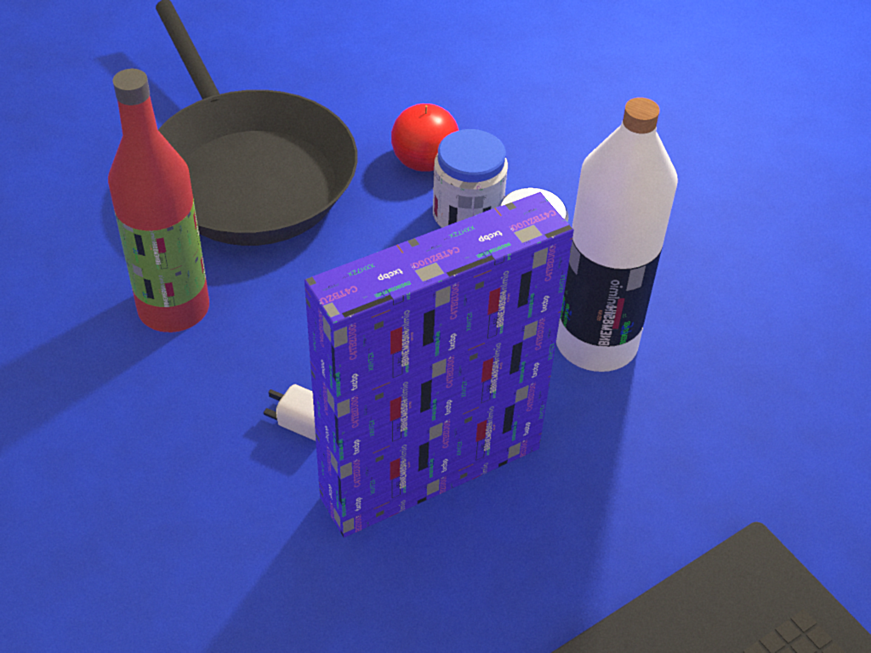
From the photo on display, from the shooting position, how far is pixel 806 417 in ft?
4.19

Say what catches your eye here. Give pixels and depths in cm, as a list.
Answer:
- pan [256,155]: 150.0 cm

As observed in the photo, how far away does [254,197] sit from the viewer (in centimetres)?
145.3

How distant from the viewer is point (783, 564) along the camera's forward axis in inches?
45.39

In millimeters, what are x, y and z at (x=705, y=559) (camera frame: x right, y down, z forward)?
(245, 212, 1153)

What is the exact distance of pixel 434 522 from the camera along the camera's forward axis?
118.4 cm

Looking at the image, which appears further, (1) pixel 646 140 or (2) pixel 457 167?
(2) pixel 457 167

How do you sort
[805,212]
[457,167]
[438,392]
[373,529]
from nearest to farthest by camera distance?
[438,392]
[373,529]
[457,167]
[805,212]

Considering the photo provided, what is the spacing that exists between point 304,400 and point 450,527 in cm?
18.7

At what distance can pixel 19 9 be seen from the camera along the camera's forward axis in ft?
5.50

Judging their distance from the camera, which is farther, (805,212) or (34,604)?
(805,212)

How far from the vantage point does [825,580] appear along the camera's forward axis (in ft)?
3.80

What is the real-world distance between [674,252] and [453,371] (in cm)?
45.2

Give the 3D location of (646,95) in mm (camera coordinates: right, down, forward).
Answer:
(265, -291, 1599)

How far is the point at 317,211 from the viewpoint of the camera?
144.1 centimetres

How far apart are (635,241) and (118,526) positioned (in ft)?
1.78

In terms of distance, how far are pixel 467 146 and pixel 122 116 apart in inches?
15.63

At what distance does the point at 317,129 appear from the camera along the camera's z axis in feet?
4.94
